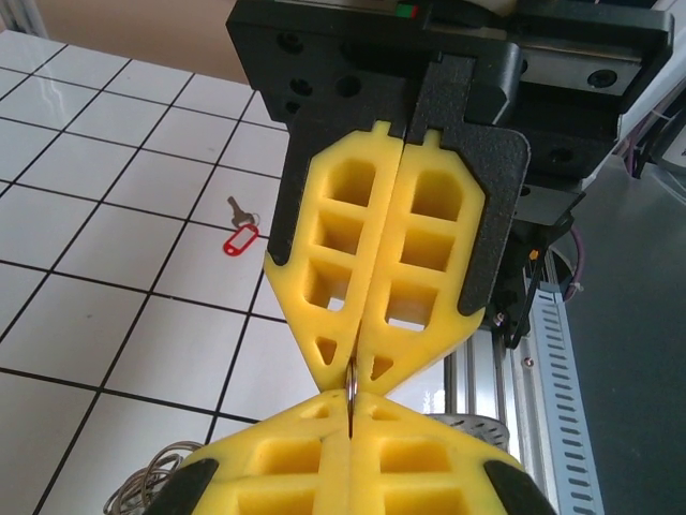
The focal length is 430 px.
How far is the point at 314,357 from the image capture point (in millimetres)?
97

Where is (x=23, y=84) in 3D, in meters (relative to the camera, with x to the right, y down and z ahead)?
(-0.439, -0.242, 0.580)

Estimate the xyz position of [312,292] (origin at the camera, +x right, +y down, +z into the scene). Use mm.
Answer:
(-7, 8, 103)

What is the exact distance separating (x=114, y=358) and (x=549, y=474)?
0.396 meters

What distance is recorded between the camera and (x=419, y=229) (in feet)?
0.304

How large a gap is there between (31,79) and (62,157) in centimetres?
17.9

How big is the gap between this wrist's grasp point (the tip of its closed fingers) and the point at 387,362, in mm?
15

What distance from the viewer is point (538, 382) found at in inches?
16.56

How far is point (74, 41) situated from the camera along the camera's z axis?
0.718 m

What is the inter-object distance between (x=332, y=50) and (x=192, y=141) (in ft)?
1.672

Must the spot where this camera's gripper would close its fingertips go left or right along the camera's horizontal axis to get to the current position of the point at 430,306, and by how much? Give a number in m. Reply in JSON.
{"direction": "right", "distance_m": 0.019}

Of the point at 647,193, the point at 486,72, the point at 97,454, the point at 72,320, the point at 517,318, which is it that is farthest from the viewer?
the point at 647,193

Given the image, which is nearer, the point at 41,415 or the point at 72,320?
the point at 41,415

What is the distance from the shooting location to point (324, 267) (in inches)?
3.90

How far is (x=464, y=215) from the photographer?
3.58 inches

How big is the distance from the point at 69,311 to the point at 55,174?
0.195m

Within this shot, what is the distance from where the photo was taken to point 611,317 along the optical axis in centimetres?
48.7

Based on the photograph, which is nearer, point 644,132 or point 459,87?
point 459,87

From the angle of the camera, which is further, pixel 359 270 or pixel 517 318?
pixel 517 318

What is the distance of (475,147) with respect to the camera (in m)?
0.090

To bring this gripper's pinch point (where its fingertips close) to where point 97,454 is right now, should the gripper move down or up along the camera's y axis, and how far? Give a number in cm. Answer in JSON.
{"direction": "down", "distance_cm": 11.7}

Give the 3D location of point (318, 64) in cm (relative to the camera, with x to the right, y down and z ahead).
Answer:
(-0.6, -5.0, 10.8)

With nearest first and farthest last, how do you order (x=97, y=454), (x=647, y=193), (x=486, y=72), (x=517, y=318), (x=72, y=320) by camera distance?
(x=486, y=72), (x=97, y=454), (x=72, y=320), (x=517, y=318), (x=647, y=193)

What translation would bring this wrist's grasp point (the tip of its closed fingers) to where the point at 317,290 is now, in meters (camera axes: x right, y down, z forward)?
(-0.007, -0.027, 0.012)

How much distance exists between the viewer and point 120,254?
1.438ft

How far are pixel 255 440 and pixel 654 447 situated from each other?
47.6cm

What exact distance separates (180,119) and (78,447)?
1.404ft
